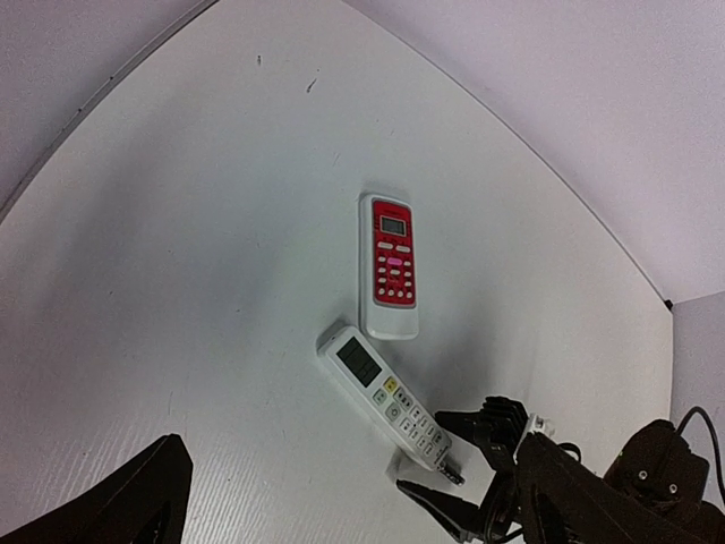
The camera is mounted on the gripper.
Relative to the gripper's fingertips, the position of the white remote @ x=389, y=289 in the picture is higher.
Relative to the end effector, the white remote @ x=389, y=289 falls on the right.
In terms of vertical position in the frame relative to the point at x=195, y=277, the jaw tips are further down.
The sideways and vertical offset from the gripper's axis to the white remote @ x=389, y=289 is 3.2 cm right and 7.4 cm down.
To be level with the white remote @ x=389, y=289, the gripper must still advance 23.1 cm.
